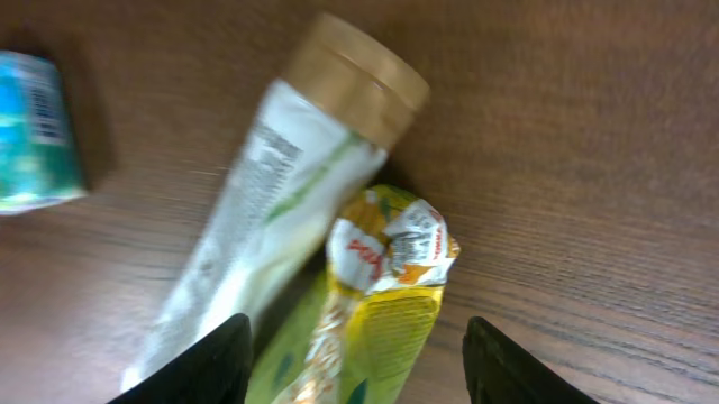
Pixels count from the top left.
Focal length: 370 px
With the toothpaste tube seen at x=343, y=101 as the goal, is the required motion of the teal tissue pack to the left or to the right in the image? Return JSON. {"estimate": "right"}
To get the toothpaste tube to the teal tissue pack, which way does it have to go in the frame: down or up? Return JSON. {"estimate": "down"}
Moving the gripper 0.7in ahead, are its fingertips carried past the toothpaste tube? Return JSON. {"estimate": false}
